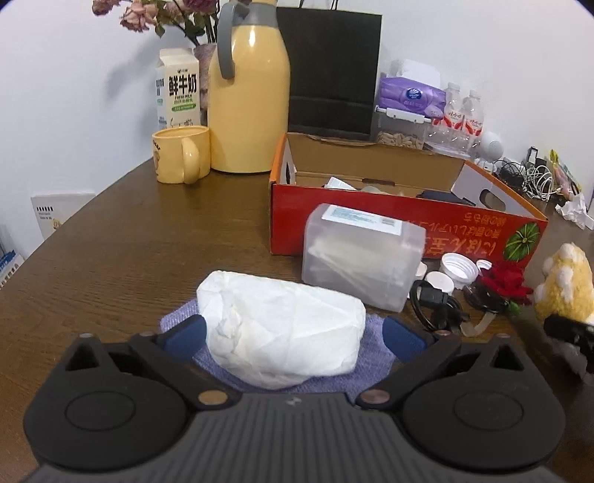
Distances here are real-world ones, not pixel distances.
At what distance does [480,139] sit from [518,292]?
1.856 feet

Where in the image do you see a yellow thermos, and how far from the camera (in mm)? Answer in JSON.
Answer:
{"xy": [249, 97], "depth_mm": 370}

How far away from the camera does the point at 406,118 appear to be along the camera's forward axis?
46.8cm

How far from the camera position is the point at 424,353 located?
0.08 metres

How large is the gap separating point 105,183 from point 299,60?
2.251 ft

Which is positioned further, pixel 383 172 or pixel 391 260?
pixel 383 172

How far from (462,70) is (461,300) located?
639 millimetres

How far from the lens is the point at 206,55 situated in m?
0.42

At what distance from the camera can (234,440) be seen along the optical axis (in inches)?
1.76

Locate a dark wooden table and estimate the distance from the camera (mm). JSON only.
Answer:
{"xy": [123, 260], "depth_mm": 237}

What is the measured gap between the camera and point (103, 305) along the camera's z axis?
186 mm

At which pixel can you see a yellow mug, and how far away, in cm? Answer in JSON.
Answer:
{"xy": [182, 154], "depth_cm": 34.6}

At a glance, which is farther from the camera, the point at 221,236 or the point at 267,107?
the point at 267,107

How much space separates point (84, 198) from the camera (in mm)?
741

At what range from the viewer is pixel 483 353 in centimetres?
7.2

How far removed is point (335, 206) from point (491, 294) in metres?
0.16

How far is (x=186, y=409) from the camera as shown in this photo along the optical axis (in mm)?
53

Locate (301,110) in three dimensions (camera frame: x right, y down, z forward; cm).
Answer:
(1.3, -27.7, 51.2)

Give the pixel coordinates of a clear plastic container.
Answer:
(360, 256)

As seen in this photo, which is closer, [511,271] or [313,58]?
[511,271]

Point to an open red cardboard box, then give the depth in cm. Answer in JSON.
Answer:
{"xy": [433, 218], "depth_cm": 22.7}

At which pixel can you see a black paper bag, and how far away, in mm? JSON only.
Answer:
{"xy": [330, 71], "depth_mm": 461}

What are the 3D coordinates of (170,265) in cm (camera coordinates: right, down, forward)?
(-11.5, 1.6, 23.7)
